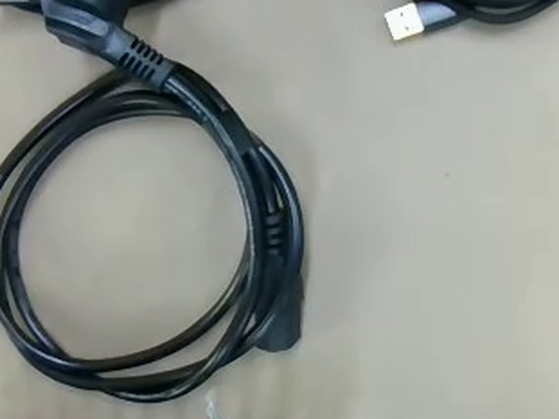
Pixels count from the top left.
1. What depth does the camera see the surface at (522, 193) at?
The surface at (522, 193) appears at a camera distance of 26.3 cm.
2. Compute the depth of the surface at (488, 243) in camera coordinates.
The camera's distance to the surface at (488, 243) comes out to 27.0 cm.
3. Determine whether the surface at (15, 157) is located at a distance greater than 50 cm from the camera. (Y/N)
N.
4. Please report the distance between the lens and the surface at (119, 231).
Along the camera's viewing axis, the surface at (119, 231) is 29.8 cm out.
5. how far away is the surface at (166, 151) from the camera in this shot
The depth of the surface at (166, 151) is 28.7 cm.
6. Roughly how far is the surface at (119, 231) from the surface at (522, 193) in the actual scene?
The surface at (119, 231) and the surface at (522, 193) sit about 18.2 cm from each other.
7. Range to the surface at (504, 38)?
From the lens, the surface at (504, 38) is about 25.2 cm away.
